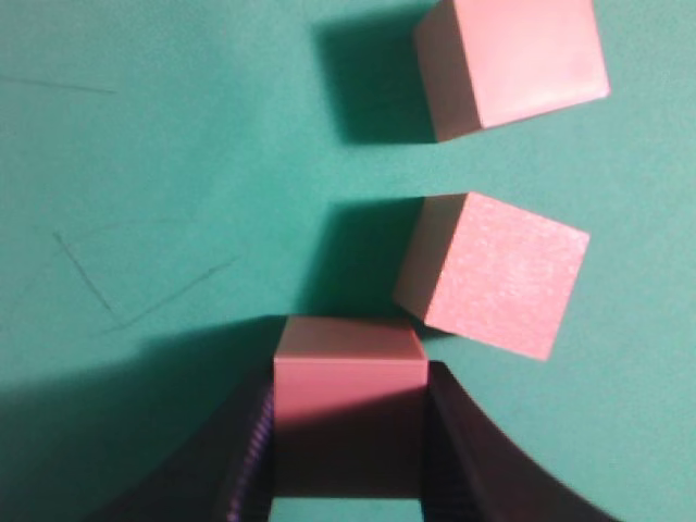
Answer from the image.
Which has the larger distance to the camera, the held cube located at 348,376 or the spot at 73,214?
spot at 73,214

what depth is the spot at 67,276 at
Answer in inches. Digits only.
5.1

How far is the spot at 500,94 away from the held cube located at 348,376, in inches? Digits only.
2.6

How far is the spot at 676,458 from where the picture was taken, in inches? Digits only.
6.3

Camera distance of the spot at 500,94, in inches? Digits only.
4.4

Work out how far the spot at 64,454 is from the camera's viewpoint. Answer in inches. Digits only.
5.2

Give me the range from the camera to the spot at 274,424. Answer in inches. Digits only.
4.2

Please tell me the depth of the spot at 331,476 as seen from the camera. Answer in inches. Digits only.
4.2

